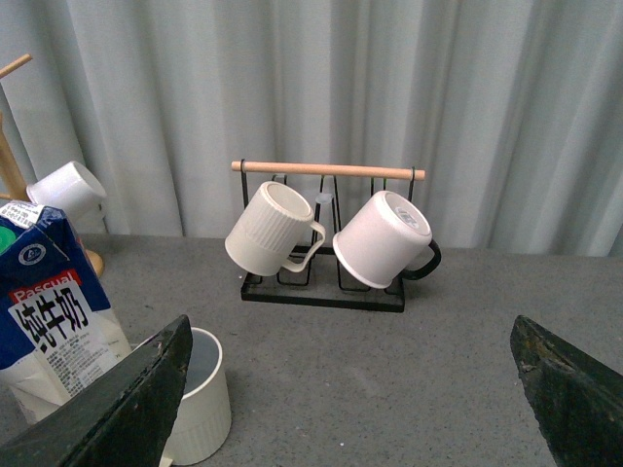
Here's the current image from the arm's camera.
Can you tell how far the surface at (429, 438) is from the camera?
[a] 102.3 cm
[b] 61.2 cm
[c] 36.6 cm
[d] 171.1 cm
c

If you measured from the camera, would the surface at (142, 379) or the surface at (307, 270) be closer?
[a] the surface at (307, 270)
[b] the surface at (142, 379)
b

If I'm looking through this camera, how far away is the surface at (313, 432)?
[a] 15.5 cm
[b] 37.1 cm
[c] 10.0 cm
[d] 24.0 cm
b

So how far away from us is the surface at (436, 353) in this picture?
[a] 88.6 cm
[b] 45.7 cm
b

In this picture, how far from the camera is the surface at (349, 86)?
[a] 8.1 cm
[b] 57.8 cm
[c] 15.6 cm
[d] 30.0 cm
b

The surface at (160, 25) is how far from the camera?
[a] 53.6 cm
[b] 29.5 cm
a

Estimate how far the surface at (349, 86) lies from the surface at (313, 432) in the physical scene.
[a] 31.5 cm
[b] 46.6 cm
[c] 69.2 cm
b

